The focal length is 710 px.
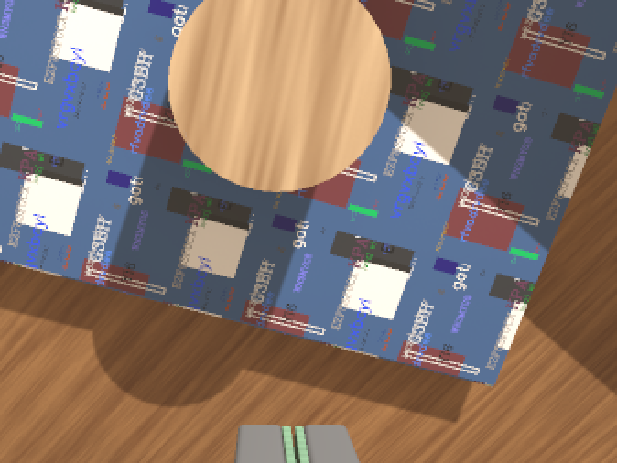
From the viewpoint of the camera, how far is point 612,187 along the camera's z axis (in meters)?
0.241

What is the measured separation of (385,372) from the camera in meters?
0.253

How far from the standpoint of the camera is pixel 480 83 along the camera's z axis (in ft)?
0.689

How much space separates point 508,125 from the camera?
215mm

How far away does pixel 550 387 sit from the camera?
261 mm

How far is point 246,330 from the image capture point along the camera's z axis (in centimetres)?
24.2

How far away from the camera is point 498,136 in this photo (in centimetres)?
21.6

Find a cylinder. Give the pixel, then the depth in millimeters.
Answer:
(279, 81), 159 millimeters

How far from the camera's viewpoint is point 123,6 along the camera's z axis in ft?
0.625
